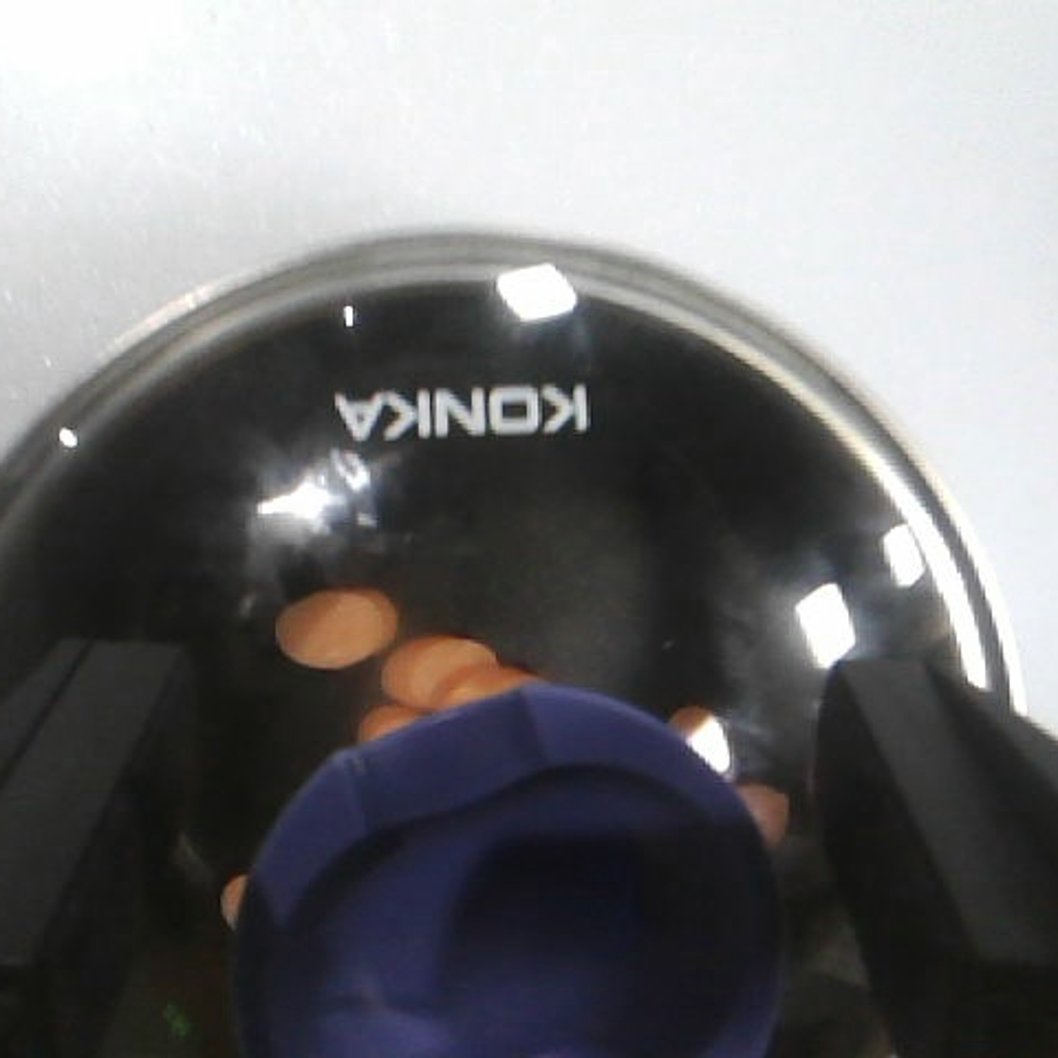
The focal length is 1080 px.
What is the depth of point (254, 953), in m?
0.089
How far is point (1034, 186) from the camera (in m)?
0.265
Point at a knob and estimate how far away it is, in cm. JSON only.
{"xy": [514, 880], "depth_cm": 8.9}
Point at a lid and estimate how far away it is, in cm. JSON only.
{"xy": [459, 483], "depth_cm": 23.4}
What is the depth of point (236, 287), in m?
0.245
